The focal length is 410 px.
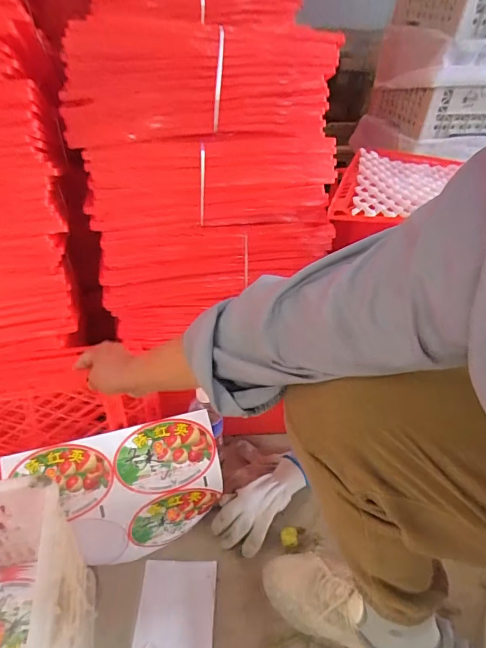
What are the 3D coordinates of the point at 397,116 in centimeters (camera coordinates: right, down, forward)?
(47.3, -63.8, 126.2)

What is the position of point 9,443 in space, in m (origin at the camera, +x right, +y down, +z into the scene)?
(-0.392, 0.202, 0.685)

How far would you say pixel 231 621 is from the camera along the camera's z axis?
0.64m

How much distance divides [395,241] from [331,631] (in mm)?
590

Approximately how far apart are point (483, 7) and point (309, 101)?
72.0cm

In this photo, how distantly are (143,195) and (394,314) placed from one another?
54.2cm

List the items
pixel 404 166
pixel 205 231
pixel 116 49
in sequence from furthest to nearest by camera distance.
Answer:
pixel 404 166, pixel 205 231, pixel 116 49

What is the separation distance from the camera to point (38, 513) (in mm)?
555

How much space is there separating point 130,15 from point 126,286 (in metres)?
0.42

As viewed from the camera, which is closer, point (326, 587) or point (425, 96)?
point (326, 587)

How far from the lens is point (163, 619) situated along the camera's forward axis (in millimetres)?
623

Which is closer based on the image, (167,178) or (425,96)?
(167,178)

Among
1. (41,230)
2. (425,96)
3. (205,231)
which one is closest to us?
(41,230)

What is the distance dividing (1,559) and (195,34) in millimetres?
816

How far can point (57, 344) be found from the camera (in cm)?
72.1

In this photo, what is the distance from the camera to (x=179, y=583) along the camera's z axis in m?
0.67

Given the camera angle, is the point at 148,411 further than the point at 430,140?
No

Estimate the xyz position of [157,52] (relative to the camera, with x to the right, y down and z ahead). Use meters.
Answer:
(-0.125, -0.397, 0.597)

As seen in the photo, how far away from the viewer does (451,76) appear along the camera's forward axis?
1079 mm

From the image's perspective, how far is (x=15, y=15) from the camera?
0.54 metres

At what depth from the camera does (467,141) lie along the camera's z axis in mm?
1203

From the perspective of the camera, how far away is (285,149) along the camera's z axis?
0.70 m

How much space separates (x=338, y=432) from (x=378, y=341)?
0.09m
